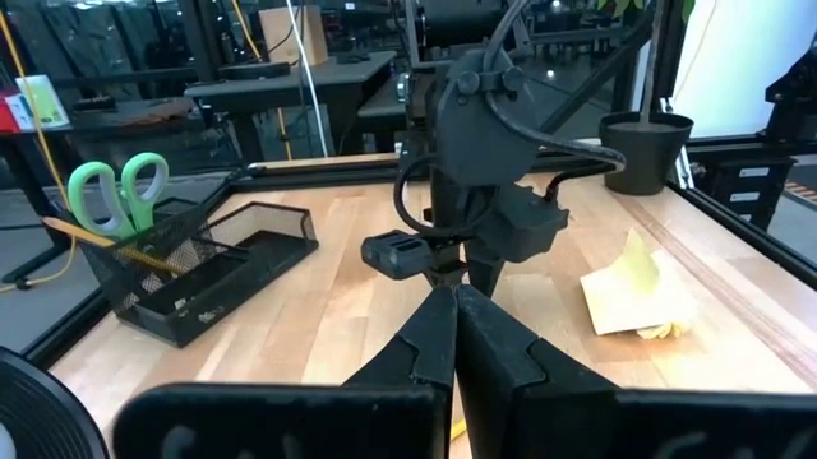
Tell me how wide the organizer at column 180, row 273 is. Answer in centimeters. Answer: 11.7 centimeters wide.
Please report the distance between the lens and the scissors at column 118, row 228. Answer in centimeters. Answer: Close to 36.1 centimeters.
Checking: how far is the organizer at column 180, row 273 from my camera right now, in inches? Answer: It's roughly 17.5 inches from the lens.
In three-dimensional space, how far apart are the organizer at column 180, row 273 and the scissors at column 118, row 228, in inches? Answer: About 3.8 inches apart.
